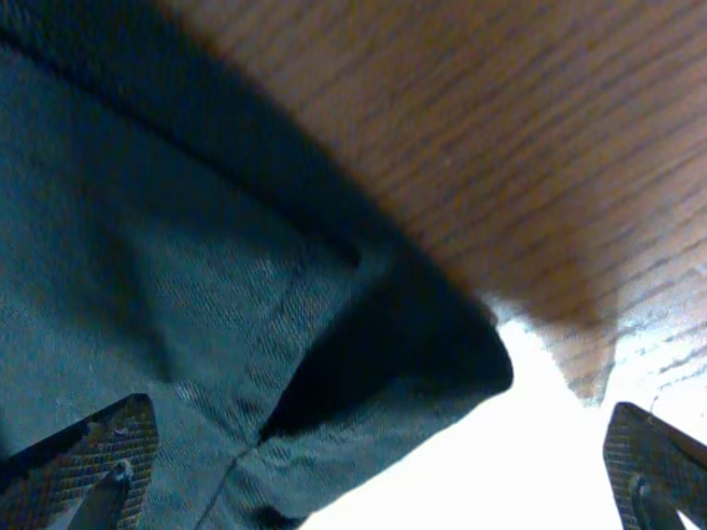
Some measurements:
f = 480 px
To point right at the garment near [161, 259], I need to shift 4.3 centimetres to the left and 3.3 centimetres up.
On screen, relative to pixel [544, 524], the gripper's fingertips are higher.
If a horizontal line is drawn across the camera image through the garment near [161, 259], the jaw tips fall below it.
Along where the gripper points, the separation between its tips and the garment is 1.3 centimetres.
